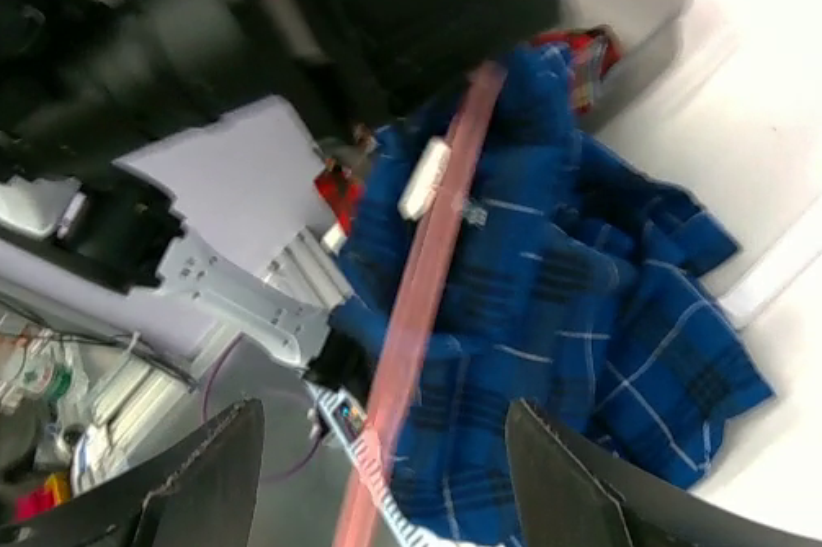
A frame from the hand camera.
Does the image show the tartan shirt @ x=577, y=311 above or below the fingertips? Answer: above
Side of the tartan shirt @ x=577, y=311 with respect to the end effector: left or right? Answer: right
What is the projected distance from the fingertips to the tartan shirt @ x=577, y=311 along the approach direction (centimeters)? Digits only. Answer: 25.0
